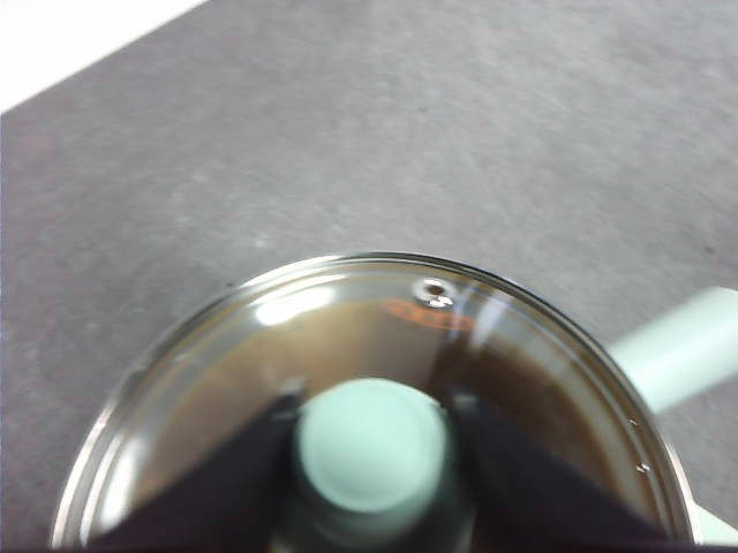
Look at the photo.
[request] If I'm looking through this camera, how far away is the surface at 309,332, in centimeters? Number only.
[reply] 17.1
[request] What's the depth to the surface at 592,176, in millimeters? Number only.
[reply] 398
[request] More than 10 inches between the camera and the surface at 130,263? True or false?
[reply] true
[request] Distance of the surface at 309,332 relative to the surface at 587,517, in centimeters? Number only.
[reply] 11.3
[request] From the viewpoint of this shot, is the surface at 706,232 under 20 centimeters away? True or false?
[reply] false
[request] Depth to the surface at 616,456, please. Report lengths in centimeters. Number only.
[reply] 14.5
